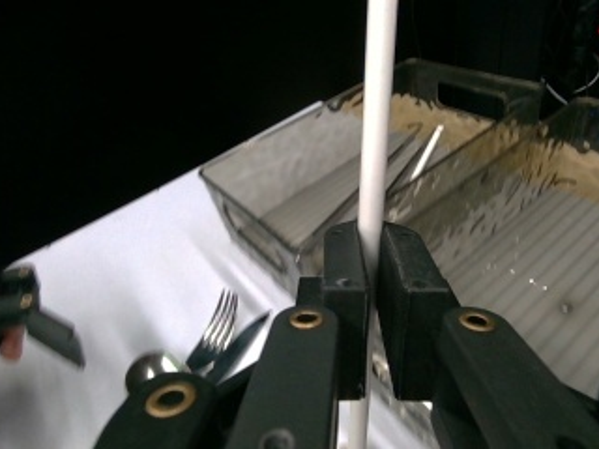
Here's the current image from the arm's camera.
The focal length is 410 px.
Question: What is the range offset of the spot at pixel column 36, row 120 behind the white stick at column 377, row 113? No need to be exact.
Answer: around 587mm

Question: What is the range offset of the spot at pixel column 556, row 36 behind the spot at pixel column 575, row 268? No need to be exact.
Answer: around 1028mm

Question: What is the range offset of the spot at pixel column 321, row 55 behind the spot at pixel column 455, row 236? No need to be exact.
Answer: around 748mm

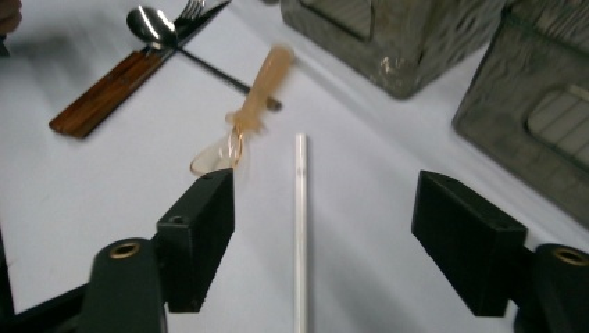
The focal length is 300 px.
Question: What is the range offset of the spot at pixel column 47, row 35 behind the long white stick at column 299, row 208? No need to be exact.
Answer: around 154mm

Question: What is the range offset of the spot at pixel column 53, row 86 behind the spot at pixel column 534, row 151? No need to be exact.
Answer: around 127mm

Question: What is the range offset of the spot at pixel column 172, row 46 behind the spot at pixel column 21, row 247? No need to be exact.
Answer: around 84mm

